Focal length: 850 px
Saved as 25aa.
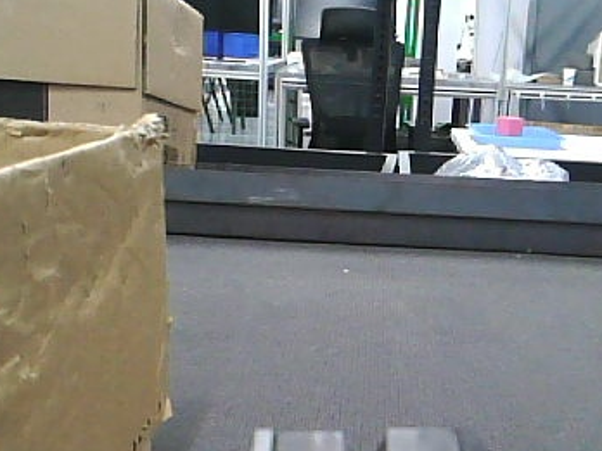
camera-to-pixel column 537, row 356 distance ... 25.1in
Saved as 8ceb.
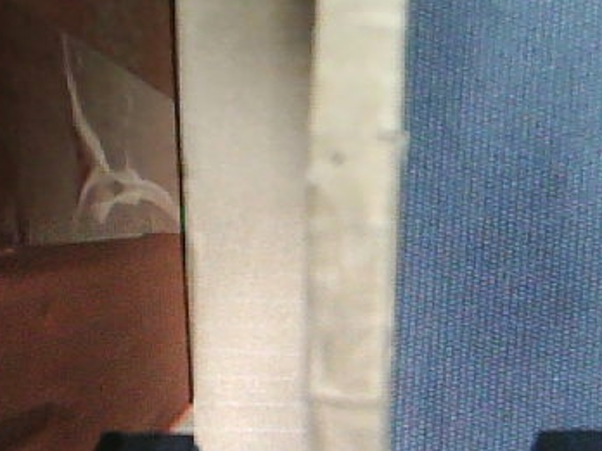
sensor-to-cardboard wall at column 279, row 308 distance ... 10.1in
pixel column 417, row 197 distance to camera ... 9.8in
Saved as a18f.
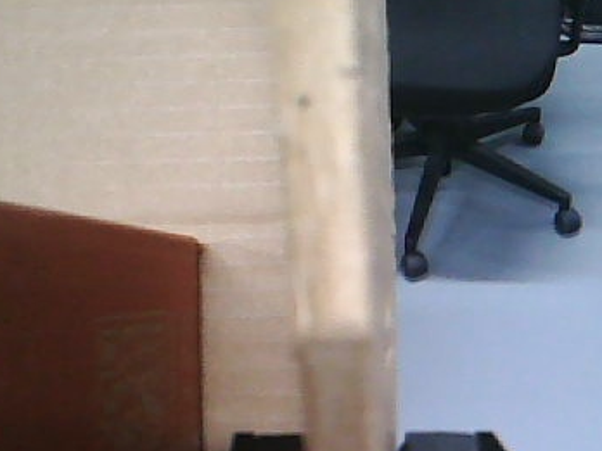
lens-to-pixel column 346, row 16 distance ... 3.1in
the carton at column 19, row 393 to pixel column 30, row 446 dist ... 0.5in
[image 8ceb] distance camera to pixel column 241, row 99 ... 10.0in
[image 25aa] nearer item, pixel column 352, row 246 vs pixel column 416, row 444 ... pixel column 416, row 444
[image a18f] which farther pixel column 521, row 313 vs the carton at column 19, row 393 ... pixel column 521, row 313
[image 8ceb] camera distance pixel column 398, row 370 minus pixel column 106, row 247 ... 3.9in
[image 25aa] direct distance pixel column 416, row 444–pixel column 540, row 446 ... 19.2in
